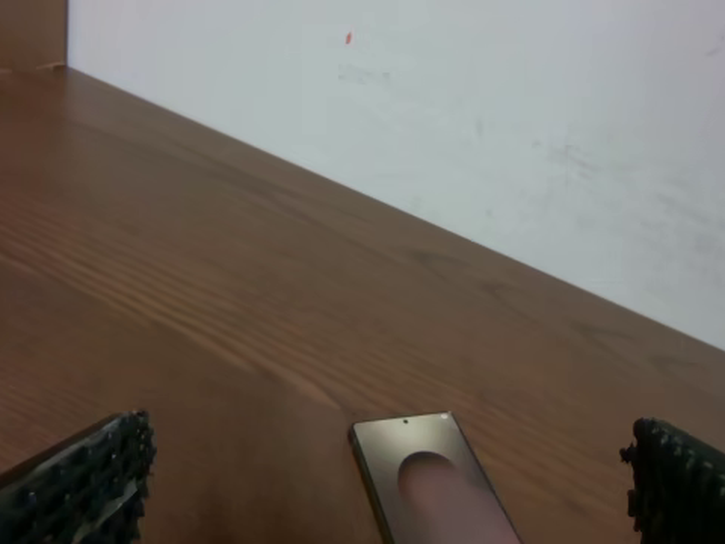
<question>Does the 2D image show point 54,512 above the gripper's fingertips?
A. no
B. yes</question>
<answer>A.</answer>
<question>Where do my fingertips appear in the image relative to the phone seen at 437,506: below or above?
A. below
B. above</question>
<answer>B.</answer>
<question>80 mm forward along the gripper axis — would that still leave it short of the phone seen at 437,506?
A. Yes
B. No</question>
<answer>A.</answer>
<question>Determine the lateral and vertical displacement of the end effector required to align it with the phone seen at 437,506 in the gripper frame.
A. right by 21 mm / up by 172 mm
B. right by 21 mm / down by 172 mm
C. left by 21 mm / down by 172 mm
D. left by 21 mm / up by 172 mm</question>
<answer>B.</answer>
